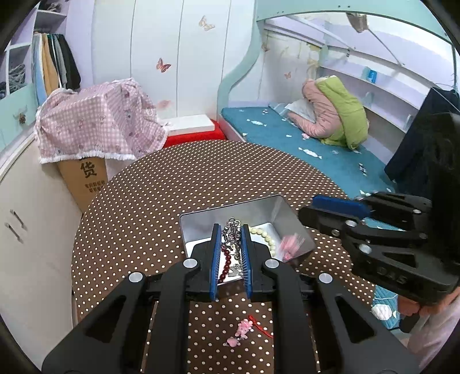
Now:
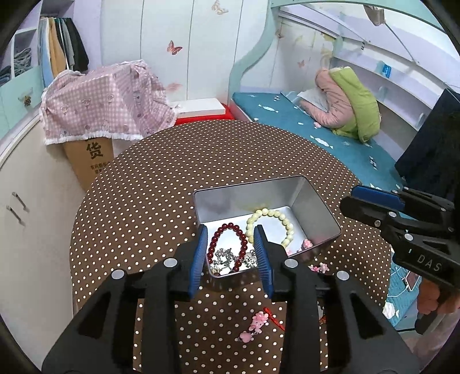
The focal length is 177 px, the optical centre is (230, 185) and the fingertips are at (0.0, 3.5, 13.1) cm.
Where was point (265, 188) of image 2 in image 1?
[247, 208]
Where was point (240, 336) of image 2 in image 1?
[227, 341]
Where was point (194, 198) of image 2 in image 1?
[180, 221]
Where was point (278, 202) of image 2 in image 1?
[260, 219]
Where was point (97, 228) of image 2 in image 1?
[96, 248]
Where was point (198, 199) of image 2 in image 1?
[184, 221]
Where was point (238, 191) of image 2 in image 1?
[221, 212]
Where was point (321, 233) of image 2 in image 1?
[299, 246]
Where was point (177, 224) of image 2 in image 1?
[168, 243]
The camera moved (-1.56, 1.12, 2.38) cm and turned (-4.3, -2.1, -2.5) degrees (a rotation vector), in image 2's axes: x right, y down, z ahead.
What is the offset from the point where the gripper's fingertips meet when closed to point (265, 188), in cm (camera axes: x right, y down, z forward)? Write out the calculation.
In image 1: (247, 208)
Lens distortion: too large to triangulate
Depth by eye ≈ 21.4 cm
Right of the camera ≈ 4.4 cm
Down from the camera ≈ 0.3 cm
From the fingertips = (right, down, depth) − fingertips = (4.4, 0.3, 21.4) − (0.0, 3.5, 13.1) = (4.4, -3.2, 8.3) cm
Is that point where the fingertips would close? no
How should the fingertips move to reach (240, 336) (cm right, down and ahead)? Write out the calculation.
In image 1: (227, 341)
Lens distortion: too large to triangulate
Depth by eye ≈ 13.3 cm
Right of the camera ≈ 1.1 cm
Down from the camera ≈ 15.5 cm
From the fingertips = (right, down, depth) − fingertips = (1.1, 15.5, 13.3) − (0.0, 3.5, 13.1) = (1.1, 12.0, 0.2) cm
Is that point where the fingertips would close? no
